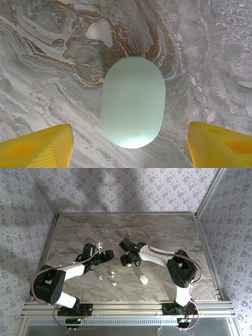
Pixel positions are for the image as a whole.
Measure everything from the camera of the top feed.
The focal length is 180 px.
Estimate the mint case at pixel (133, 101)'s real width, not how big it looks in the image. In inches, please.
approx. 1.6 inches
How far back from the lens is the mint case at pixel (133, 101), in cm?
approx. 10.7 centimeters
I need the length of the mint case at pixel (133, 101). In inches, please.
approx. 2.3 inches
